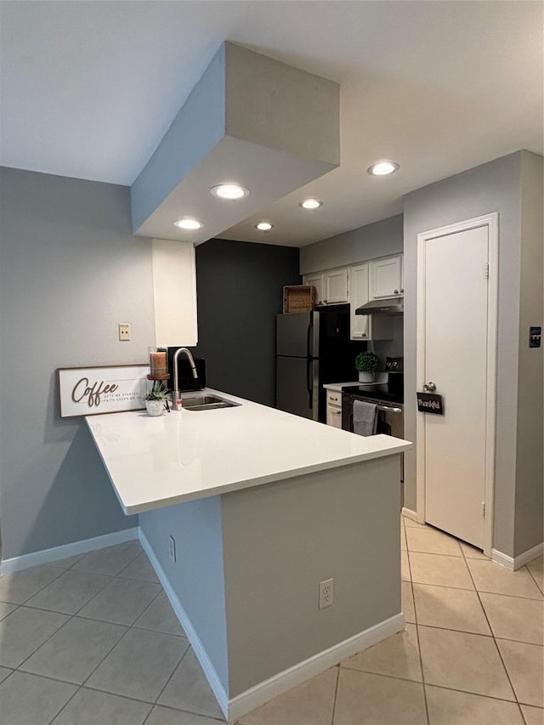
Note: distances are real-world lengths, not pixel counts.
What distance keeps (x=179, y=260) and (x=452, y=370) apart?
196 cm

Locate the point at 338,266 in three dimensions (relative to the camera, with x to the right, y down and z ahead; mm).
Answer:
(674, -970, 4113)

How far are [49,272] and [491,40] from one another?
7.80 feet

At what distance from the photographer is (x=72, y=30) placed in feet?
4.20

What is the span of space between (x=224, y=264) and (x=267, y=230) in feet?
2.13

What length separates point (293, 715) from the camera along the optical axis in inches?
57.0

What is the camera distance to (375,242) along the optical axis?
144 inches

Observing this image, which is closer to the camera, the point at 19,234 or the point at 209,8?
the point at 209,8

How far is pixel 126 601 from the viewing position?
209cm

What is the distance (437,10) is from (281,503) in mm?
1670

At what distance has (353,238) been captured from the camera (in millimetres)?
3891

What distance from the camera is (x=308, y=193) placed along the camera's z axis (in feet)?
9.29

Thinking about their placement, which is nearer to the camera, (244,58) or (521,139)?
(244,58)

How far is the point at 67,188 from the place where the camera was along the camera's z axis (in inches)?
96.4

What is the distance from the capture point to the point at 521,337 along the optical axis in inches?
88.5

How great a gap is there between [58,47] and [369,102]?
3.85 feet

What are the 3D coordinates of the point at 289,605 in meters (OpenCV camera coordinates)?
(0.07, 0.93, 1.56)

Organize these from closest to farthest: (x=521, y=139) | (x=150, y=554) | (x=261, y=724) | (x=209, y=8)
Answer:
(x=209, y=8) < (x=261, y=724) < (x=521, y=139) < (x=150, y=554)

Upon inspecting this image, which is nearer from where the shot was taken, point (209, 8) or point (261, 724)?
point (209, 8)

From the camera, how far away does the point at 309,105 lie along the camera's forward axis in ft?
4.90

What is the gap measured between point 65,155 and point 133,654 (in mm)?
2429

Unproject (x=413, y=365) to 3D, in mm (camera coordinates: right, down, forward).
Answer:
(1000, 18, 2877)

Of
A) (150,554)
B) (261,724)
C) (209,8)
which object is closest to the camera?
(209,8)
